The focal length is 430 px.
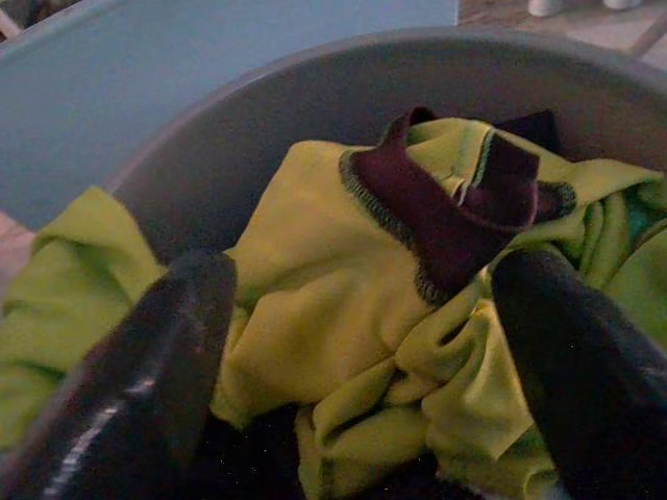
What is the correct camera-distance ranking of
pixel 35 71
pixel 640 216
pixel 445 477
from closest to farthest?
pixel 445 477 < pixel 640 216 < pixel 35 71

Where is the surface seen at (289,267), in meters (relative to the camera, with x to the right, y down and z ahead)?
(-0.019, 0.007, 0.163)

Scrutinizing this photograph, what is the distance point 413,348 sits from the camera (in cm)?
12.4

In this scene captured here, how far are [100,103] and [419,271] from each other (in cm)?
26.0

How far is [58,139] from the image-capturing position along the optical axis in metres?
0.282

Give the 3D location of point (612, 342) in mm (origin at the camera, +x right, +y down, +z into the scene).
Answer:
(42, 14, 64)

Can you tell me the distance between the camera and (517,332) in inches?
3.60

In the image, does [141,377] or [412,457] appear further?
[412,457]

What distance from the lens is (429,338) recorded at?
119 millimetres

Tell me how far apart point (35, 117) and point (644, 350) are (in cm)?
33.6

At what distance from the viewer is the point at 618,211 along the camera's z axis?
16.5 centimetres

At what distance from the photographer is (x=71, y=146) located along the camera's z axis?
287 mm

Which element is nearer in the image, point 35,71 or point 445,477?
point 445,477

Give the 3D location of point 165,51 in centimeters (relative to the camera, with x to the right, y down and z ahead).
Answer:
(-11.4, -13.1, 27.4)

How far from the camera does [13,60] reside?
25.2 centimetres

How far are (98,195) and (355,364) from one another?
17.2 centimetres

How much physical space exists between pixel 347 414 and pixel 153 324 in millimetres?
90

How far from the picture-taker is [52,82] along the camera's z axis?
10.39 inches

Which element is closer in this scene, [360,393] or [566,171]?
[360,393]

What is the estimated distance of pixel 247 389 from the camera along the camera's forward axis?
16.4cm

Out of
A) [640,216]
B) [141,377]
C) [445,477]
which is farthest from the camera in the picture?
[640,216]

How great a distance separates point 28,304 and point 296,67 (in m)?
0.201

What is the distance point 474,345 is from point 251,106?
8.97 inches
